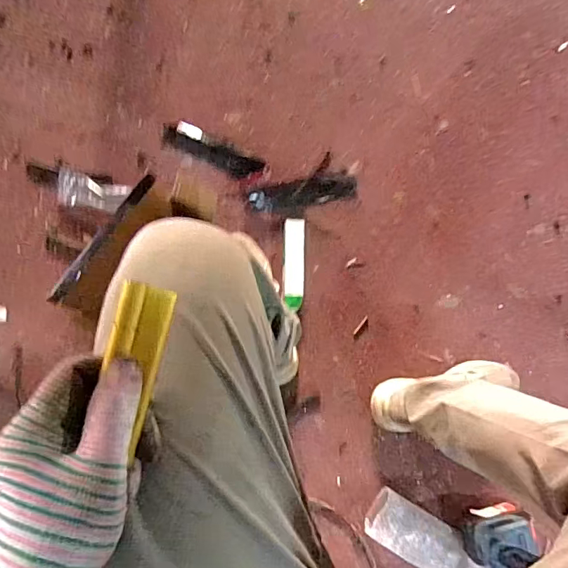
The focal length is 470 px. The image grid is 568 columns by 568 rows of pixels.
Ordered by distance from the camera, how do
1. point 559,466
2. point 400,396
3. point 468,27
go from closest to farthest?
point 559,466 → point 400,396 → point 468,27

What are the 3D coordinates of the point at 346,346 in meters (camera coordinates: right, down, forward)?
(0.120, 0.122, 0.898)

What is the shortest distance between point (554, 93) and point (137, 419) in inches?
46.23

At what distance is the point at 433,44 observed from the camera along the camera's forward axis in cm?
103.0

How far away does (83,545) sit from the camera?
0.752 feet

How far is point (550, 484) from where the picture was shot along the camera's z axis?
1.643 ft

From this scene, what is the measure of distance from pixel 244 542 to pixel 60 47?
1.010 m

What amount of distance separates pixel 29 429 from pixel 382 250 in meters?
0.774

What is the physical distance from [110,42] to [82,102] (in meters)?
0.151

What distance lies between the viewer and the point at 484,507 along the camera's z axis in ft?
2.798

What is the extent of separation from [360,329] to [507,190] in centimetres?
44.7

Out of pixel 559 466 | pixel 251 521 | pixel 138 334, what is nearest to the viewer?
pixel 138 334

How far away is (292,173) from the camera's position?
93.5 centimetres

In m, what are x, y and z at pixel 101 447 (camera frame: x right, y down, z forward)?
(-0.094, 0.084, 0.240)

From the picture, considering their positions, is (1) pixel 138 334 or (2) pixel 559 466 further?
(2) pixel 559 466

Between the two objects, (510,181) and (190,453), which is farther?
(510,181)

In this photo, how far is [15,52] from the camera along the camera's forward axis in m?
0.928

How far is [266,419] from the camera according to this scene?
333mm

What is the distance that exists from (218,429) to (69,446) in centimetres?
9.4

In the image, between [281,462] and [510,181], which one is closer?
[281,462]

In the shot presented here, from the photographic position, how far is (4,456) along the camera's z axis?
9.39 inches

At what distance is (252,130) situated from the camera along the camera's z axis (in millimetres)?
943

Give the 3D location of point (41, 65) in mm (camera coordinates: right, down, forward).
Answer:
(-487, -439, 935)
